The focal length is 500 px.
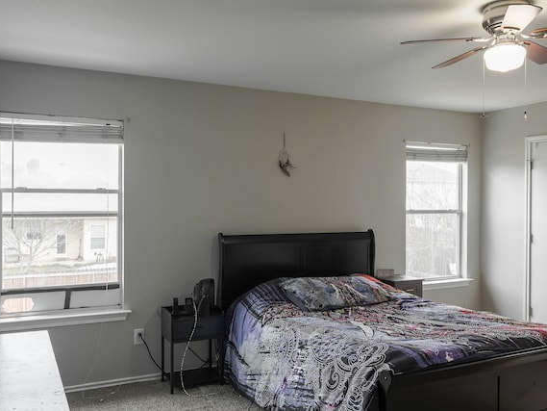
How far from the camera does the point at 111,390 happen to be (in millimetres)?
3652

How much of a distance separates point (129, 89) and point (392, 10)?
2115mm

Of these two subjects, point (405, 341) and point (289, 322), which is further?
point (289, 322)

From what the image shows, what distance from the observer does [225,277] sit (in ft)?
13.2

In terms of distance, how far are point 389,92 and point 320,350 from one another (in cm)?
254

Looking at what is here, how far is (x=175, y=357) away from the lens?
12.9ft

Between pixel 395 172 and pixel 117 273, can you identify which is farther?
pixel 395 172

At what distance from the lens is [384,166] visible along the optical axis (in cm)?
494

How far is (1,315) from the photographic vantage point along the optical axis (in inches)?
136

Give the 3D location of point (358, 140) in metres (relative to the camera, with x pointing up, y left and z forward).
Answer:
(0.63, -0.81, 4.80)

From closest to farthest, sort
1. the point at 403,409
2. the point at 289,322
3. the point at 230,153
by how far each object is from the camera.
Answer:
the point at 403,409, the point at 289,322, the point at 230,153

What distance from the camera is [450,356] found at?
2.51 metres

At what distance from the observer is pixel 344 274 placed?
454 centimetres

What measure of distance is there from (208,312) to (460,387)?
6.13 feet

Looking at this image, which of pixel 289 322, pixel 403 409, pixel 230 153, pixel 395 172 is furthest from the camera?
pixel 395 172

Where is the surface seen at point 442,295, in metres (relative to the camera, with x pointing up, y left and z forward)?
(-0.95, -1.78, 5.27)

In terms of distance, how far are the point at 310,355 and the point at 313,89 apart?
2.33m

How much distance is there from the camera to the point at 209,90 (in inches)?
160

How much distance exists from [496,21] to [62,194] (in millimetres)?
3033

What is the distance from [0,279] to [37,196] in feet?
2.07

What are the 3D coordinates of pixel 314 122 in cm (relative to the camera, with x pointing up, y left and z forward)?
(76, -38, 456)

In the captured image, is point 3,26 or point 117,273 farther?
point 117,273

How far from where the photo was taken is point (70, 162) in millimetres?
3672
